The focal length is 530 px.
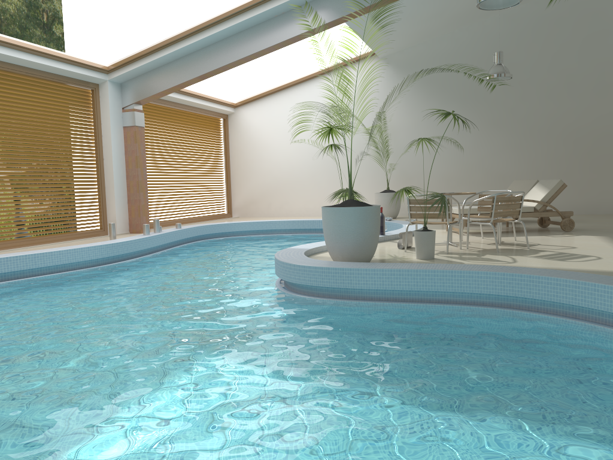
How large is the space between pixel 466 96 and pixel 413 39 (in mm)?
1901

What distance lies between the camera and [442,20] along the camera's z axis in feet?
40.0

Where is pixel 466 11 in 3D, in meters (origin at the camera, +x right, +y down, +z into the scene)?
(3.61, -4.94, 12.02)

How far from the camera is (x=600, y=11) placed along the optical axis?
476 inches

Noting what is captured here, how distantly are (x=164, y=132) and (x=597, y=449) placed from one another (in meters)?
12.2

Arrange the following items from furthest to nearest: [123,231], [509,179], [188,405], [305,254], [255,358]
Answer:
[509,179] > [123,231] > [305,254] > [255,358] > [188,405]

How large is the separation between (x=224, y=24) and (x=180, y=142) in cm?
472

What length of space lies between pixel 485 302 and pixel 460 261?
1059 mm

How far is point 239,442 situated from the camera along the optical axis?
2.40m

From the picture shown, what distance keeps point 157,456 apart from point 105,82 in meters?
9.63

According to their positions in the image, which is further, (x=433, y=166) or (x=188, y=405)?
(x=433, y=166)

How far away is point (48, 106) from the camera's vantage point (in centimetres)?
961

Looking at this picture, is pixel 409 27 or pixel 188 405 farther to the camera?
pixel 409 27

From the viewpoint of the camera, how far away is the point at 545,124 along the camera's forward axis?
41.6 feet

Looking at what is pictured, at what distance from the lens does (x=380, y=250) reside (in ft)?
23.0

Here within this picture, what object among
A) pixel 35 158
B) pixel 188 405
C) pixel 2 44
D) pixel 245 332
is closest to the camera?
pixel 188 405

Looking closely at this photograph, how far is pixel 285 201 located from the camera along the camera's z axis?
49.7ft

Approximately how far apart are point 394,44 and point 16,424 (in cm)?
1232

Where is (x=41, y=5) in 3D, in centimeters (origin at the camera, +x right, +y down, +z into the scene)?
(-996, -845, 1995)

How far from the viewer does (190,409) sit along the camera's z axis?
9.11 ft

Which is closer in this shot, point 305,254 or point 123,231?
point 305,254

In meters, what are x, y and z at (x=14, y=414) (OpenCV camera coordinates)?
(-1.53, 0.97, 2.78)

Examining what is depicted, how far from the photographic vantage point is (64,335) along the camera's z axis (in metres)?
4.30
